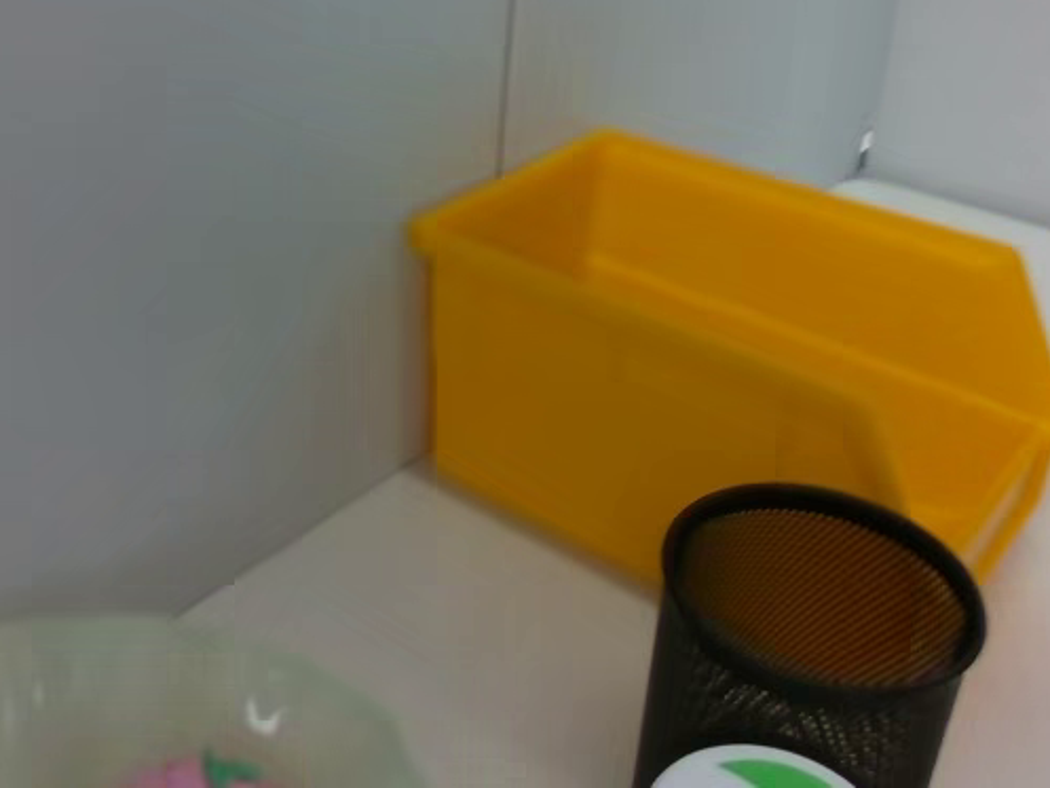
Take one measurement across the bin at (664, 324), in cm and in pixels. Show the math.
Real size ≈ 24.1 cm
Edge pixels: (429, 298), (1044, 477)
Apparent size = √((1044 - 429)² + (477 - 298)²) = 641 px
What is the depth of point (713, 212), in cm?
55.5
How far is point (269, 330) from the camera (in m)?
0.456
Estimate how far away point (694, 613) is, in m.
0.332
